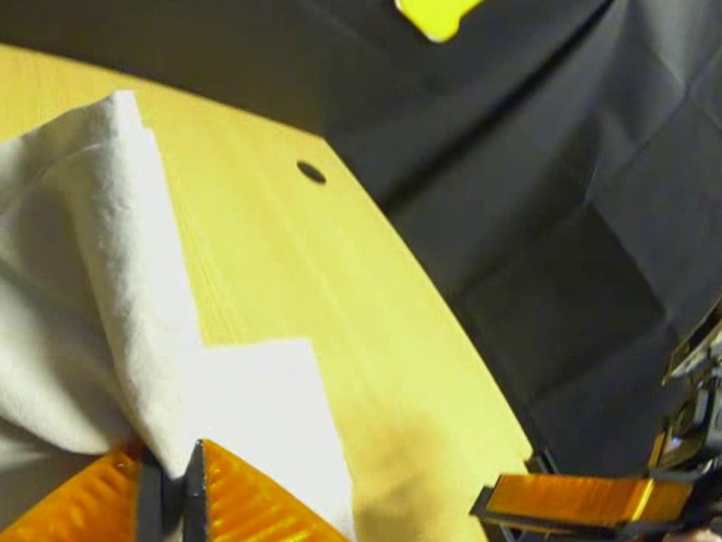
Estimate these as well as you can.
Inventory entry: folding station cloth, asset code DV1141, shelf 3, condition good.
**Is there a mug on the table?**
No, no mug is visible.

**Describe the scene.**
A gripper with orange fingers is holding a pale cloth above a light wooden table. Another device with an orange part is at the lower right, and dark, creased fabric hangs beyond the table. Part of something bright yellow shows at the top.

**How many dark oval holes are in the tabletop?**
There is one dark oval hole in the tabletop.

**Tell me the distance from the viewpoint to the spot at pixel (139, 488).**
0.095 meters.

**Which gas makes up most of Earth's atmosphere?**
Nitrogen

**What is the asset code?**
DV1141

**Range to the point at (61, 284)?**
0.114 meters.

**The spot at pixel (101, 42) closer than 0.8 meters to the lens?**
Yes.

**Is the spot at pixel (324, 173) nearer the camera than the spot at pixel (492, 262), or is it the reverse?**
The spot at pixel (324, 173).

